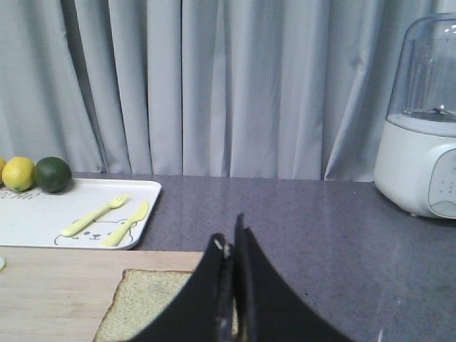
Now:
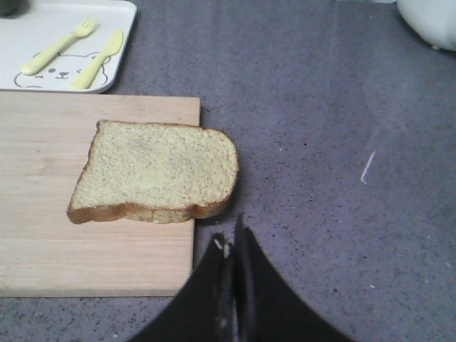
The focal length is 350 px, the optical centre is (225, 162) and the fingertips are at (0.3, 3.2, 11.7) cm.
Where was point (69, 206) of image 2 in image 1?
[93, 341]
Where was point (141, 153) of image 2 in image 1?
[159, 296]
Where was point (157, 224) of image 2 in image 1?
out of view
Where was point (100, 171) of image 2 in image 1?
[122, 311]
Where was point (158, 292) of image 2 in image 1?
out of view
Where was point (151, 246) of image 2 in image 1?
out of view
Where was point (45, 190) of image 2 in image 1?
[71, 330]
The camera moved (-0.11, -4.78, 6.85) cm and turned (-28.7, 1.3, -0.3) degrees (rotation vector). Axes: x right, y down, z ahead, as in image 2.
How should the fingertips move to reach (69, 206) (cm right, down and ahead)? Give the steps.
Same point in image 1: (93, 341)
Lens distortion: small
With the camera's turn undone = (93, 341) rotated by (28.7, -1.3, 0.3) degrees = (98, 152)
Disparity in y = 152 - 206 = -54 px
Pixels from centre = 152 - 162 = -10 px
Depth = (focal length * move down - pixels from centre * move ahead) / disparity = (350 * (-4.78) - (-10) * 6.85) / (-54) = (-1673 - (-68.5)) / (-54) = -1604.5 / (-54) = 29.7 cm
Right of the camera = (x - centre x) * depth / focal length = (69 - 225) * 29.7 / 350 = -13.2 cm
Down from the camera = (y - centre y) * depth / focal length = (206 - 162) * 29.7 / 350 = 3.7 cm
Offset = (right, down, depth) - fingertips = (-13.2, 3.7, 29.7) - (0.3, 3.2, 11.7) = (-13.5, 0.5, 18.0) cm
Between the fingers? no
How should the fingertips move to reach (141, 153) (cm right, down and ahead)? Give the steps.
Same point in image 1: (159, 296)
Lens distortion: small
With the camera's turn undone = (159, 296) rotated by (28.7, -1.3, 0.3) degrees = (154, 114)
Disparity in y = 114 - 153 = -39 px
Pixels from centre = 114 - 162 = -48 px
Depth = (focal length * move down - pixels from centre * move ahead) / disparity = (350 * (-4.78) - (-48) * 6.85) / (-39) = (-1673 - (-328.8)) / (-39) = -1344.2 / (-39) = 34.5 cm
Right of the camera = (x - centre x) * depth / focal length = (141 - 225) * 34.5 / 350 = -8.3 cm
Down from the camera = (y - centre y) * depth / focal length = (153 - 162) * 34.5 / 350 = -0.9 cm
Offset = (right, down, depth) - fingertips = (-8.3, -0.9, 34.5) - (0.3, 3.2, 11.7) = (-8.6, -4.1, 22.8) cm
Between the fingers? no
